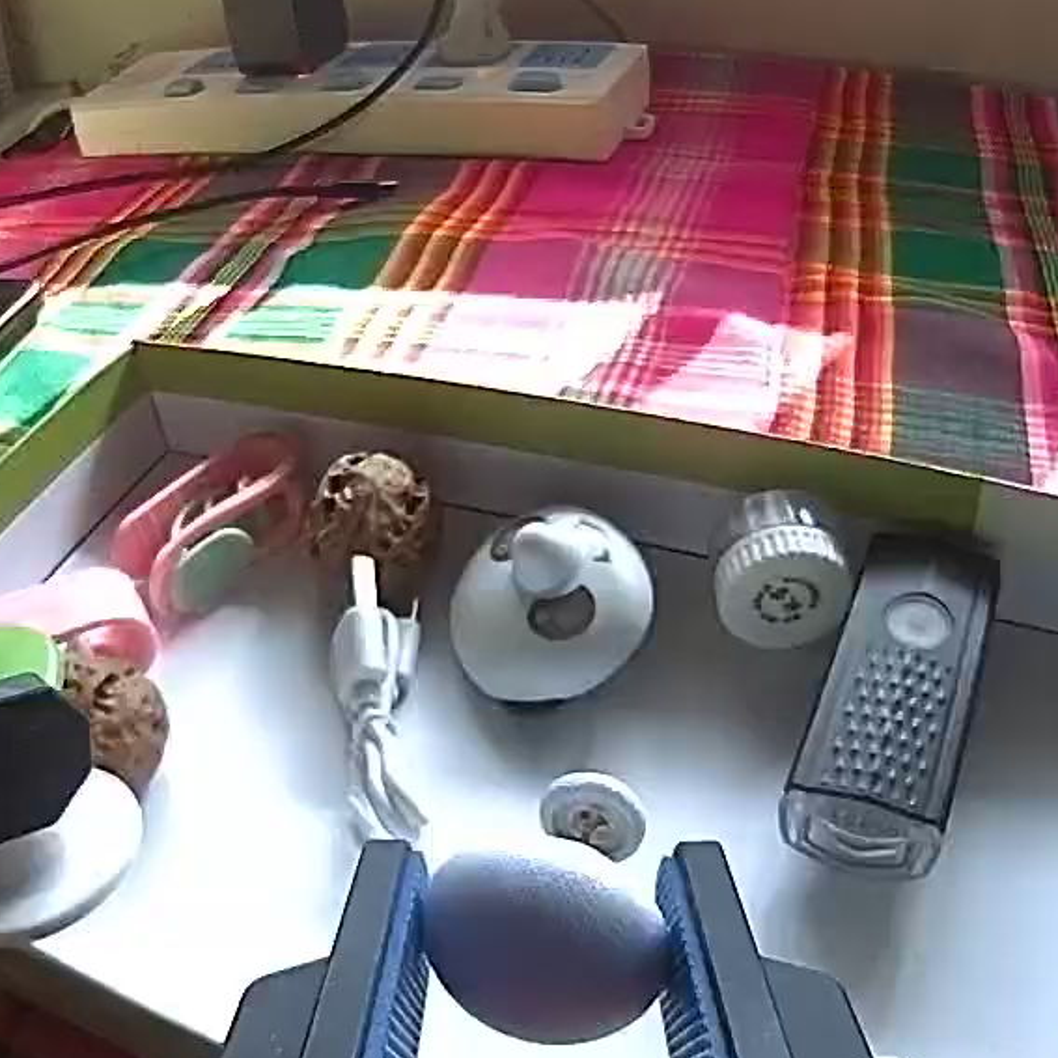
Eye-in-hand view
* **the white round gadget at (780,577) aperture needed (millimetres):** 25
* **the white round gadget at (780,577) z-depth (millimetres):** 208
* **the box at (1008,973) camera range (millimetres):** 168
